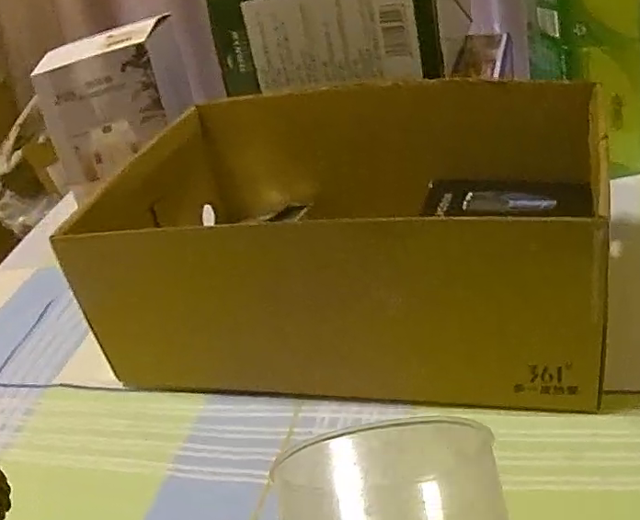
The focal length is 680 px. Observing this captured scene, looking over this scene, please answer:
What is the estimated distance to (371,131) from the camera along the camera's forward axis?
55.0 centimetres

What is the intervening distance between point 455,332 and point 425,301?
0.081ft

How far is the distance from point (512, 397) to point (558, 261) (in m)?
0.099

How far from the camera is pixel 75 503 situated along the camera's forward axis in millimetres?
399

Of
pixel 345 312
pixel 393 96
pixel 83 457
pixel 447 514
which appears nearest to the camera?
pixel 447 514

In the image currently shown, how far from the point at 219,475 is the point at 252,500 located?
33 mm

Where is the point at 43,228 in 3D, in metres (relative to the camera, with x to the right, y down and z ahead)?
(-0.327, -0.048, 0.774)

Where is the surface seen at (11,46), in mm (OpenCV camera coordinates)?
(-906, -659, 1823)

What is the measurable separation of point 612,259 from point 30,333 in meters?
0.497

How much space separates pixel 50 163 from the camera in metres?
1.268

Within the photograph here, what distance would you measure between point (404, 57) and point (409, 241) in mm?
295

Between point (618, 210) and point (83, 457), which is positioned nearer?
point (83, 457)

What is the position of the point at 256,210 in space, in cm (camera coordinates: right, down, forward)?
(-5.8, -4.6, 62.8)

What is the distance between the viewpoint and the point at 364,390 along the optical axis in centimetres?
41.3

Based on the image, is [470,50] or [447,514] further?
[470,50]

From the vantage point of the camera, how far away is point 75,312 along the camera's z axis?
59.6 cm

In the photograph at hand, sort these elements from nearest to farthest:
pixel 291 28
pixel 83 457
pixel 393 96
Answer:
pixel 83 457
pixel 393 96
pixel 291 28

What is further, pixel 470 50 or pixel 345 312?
pixel 470 50

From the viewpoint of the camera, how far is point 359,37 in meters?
0.582

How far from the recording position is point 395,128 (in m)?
0.542

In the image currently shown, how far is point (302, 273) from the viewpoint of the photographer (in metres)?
0.376

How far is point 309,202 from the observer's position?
60.7 cm

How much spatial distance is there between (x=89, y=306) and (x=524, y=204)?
1.037 ft
